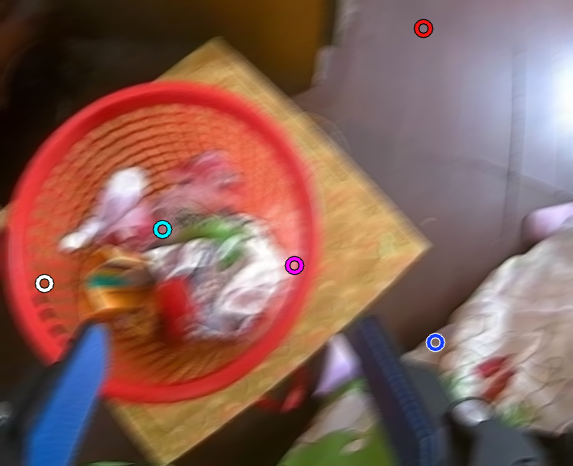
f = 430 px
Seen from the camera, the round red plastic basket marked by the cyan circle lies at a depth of 35.3 cm.
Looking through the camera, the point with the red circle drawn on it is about 69.6 cm away.
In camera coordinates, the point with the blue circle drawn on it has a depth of 44.1 cm.
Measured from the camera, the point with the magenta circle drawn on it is 27.6 cm away.
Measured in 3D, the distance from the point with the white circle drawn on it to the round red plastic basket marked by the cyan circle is 11.2 cm.
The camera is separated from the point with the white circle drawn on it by 27.7 cm.
